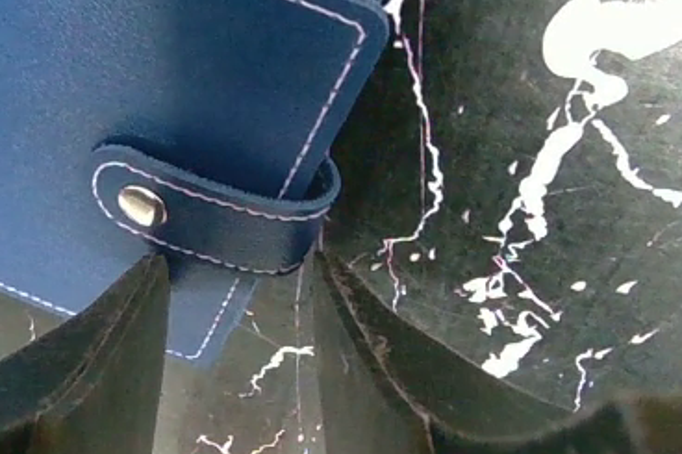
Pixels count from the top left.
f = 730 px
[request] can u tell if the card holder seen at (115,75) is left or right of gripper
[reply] Left, no doubt.
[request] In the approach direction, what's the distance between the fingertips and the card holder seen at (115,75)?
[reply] About 8 millimeters.
